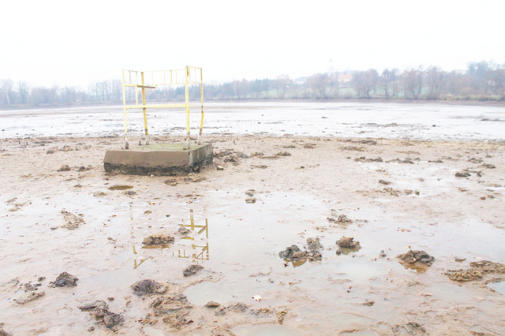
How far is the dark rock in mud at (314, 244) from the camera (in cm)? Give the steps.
Edges: (307, 244), (322, 244)
True size ~ 19.4 cm
Apparent size = 322 - 307 = 15 px
Focal length ~ 360 px
Depth = focal length * true size / apparent size = 360 * 19.4 / 15 = 465.6 cm
